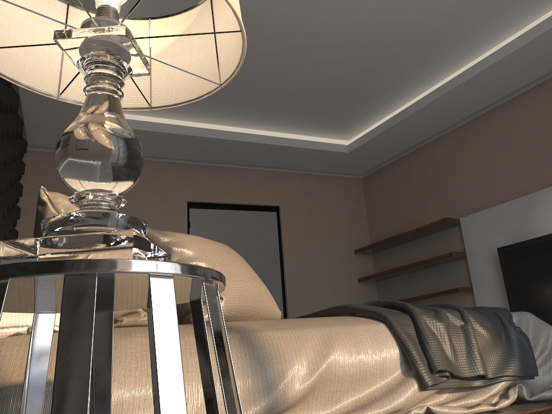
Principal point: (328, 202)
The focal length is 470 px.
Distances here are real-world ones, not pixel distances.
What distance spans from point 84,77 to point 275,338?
85 centimetres

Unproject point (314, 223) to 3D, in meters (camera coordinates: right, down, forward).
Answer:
(-0.15, 0.24, 5.33)

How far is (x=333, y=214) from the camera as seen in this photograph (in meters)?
5.49

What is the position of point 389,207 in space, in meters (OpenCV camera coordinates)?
(0.70, 0.06, 5.38)

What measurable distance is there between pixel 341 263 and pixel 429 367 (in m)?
3.93

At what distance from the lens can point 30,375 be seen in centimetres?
75

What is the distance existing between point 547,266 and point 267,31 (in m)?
2.73

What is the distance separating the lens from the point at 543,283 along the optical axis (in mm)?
3654

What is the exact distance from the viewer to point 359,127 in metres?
4.91

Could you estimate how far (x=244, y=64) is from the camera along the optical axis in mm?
3690

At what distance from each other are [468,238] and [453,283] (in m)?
0.48

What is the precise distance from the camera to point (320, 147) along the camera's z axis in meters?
4.92

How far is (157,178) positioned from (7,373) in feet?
12.8

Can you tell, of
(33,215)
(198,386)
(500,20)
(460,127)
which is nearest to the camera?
(198,386)

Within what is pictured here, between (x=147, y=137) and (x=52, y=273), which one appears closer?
(x=52, y=273)

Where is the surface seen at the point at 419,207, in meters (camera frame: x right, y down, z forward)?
(0.96, 0.05, 5.02)

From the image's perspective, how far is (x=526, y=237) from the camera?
3957 mm

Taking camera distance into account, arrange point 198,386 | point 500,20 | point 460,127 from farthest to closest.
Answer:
point 460,127, point 500,20, point 198,386

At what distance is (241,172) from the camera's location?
16.9 ft

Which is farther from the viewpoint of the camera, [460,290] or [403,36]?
[460,290]

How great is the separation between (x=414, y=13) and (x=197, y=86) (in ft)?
8.85

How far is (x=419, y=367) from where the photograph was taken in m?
1.38

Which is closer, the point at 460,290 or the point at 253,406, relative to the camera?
the point at 253,406
